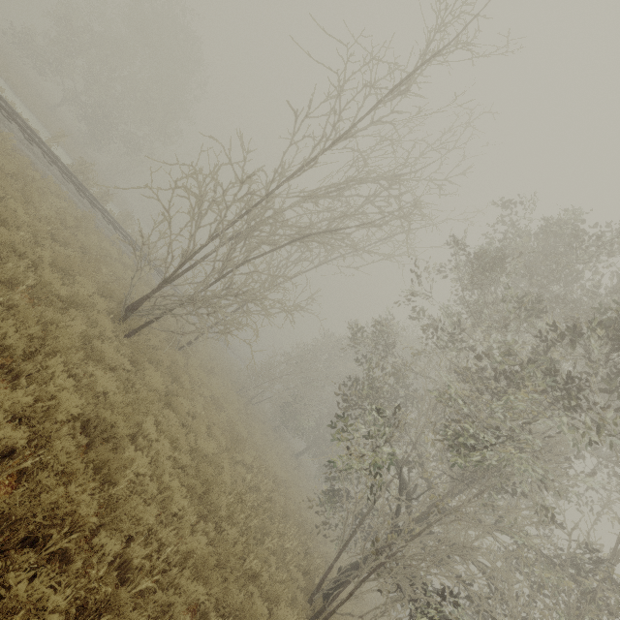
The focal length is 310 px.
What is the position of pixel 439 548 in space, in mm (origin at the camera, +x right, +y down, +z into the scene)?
(3016, 5570, 7230)

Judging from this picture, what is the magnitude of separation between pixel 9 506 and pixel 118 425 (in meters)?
2.25

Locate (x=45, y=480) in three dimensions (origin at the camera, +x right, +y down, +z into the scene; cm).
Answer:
(-307, 198, 359)

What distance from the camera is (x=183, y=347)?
48.8 feet

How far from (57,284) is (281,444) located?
22546mm

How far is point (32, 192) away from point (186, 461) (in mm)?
9324

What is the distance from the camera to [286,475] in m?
17.5

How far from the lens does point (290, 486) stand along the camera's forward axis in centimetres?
1703

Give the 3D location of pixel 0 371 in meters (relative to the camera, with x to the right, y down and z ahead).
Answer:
(-4.66, 0.93, 4.67)

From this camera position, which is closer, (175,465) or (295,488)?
(175,465)

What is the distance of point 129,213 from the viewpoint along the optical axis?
86.0 feet

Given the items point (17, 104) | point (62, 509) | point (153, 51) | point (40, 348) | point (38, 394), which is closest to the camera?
point (62, 509)

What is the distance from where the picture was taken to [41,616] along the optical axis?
2.70 metres

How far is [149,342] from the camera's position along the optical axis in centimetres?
1118

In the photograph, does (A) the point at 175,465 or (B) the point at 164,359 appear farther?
(B) the point at 164,359

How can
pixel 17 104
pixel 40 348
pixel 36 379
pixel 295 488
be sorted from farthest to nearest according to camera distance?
pixel 17 104 → pixel 295 488 → pixel 40 348 → pixel 36 379

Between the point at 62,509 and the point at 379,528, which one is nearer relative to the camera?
the point at 62,509

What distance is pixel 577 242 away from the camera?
10.1 meters

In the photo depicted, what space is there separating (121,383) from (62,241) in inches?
251

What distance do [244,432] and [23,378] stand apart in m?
12.2

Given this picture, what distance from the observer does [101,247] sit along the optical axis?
1354 centimetres

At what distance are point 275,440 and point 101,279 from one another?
55.2 ft

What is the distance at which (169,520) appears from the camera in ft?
19.3
